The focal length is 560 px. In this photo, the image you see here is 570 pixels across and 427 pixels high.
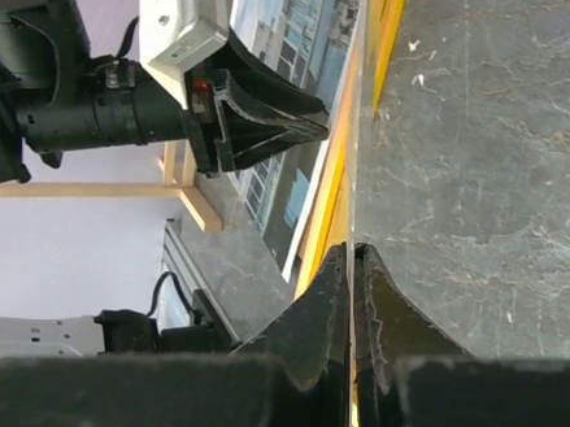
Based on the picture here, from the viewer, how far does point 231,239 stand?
68.1cm

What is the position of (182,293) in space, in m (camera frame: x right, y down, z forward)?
(-0.134, 0.107, 0.782)

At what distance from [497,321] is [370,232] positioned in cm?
13.2

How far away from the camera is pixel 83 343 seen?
607mm

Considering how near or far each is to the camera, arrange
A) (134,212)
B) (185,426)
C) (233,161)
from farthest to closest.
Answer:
(134,212), (233,161), (185,426)

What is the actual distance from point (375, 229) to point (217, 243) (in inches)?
14.27

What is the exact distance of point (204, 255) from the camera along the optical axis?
772 mm

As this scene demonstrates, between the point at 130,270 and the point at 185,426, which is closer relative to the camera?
the point at 185,426

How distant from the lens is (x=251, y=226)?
2.044 feet

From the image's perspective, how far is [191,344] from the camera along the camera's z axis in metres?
0.68

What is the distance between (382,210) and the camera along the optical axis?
39.1cm

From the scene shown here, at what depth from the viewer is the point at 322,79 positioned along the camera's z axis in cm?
46.2

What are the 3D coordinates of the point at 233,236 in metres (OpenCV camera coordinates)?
(-0.058, 0.027, 0.675)

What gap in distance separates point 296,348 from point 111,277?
941 mm

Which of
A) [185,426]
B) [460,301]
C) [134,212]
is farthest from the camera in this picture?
[134,212]

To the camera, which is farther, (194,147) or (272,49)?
(272,49)

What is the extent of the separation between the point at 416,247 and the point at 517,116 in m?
0.11

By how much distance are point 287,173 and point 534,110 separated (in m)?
0.29

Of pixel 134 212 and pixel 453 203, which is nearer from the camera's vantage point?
pixel 453 203

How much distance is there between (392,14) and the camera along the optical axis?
1.206 feet

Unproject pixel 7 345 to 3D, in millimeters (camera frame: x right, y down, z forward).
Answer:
(-256, 123, 566)

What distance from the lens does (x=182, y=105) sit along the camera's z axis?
0.37 metres

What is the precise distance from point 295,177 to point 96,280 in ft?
1.88
